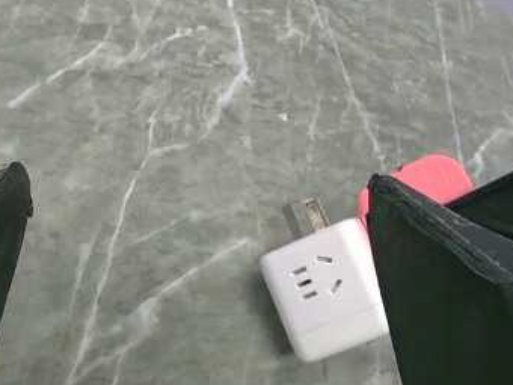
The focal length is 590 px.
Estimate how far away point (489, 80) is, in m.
0.653
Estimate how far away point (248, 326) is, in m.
0.325
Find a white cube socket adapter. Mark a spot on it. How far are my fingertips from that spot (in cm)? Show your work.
Where the fingertips would meet: at (196, 184), depth ~ 14.9 cm
White cube socket adapter: at (320, 277), depth ~ 29.6 cm
Forward = object depth - fingertip depth = 29.6 - 14.9 = 14.7 cm
Right of the fingertips ~ 5.6 cm
Down from the fingertips ~ 6.4 cm
Total distance = sqrt(forward**2 + right**2 + down**2) = sqrt(14.7**2 + 5.6**2 + 6.4**2) = 17.0 cm
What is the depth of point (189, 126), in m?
0.378
